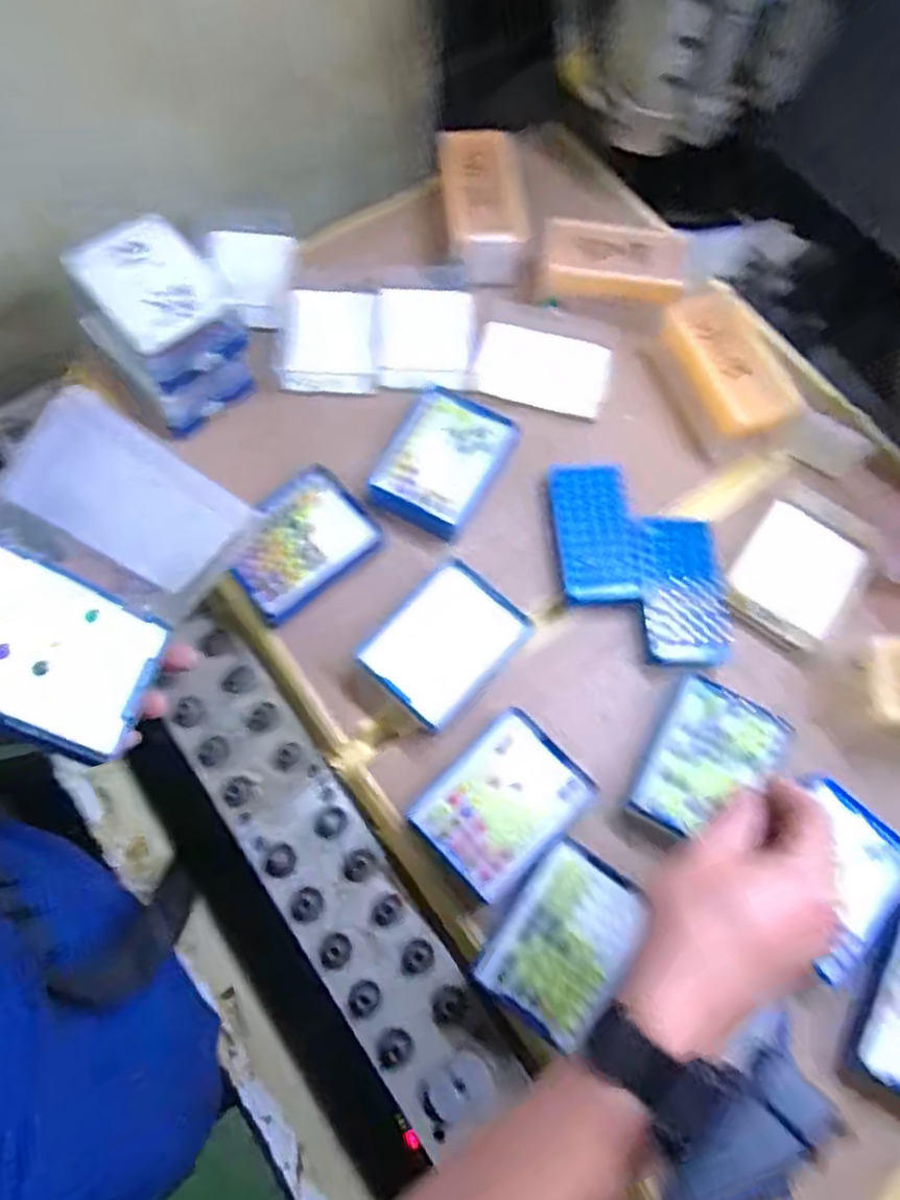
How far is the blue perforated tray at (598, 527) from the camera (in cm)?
54.8
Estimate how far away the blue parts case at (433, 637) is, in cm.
51.4
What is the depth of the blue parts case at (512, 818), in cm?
47.8
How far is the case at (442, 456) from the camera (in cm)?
56.0
